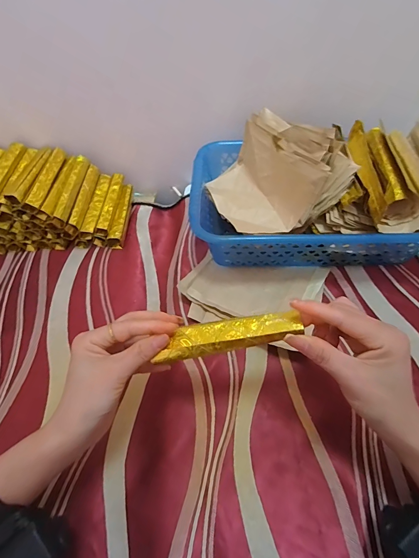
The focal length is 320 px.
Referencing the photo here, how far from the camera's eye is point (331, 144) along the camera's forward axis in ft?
1.287

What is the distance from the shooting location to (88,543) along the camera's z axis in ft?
0.911

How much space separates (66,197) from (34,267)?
123 millimetres

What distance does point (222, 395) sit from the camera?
0.347 m

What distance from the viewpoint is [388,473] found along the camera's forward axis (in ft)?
0.957

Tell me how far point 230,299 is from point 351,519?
0.248 metres

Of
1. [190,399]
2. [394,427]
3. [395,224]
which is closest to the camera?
[394,427]

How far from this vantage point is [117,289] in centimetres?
46.1

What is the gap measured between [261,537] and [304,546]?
39mm

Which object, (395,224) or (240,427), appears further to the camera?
(395,224)

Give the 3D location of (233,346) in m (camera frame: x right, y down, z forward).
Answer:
(0.020, 0.057, 0.267)

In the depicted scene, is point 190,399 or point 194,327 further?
point 190,399

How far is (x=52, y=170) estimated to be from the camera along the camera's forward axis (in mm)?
501

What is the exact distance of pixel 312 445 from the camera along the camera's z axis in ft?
1.021

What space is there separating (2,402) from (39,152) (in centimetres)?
38.7

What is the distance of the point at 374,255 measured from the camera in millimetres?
422

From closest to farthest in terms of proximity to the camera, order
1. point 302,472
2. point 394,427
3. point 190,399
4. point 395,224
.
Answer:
point 394,427, point 302,472, point 190,399, point 395,224

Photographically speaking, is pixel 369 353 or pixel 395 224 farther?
pixel 395 224

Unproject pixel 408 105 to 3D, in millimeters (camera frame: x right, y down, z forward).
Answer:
(307, -267, 490)

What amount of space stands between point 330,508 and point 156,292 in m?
0.315

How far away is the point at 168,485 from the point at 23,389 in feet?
0.678

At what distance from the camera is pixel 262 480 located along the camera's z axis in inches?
12.19

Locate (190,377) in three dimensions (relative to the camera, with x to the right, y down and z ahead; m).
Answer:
(-0.021, 0.111, 0.358)
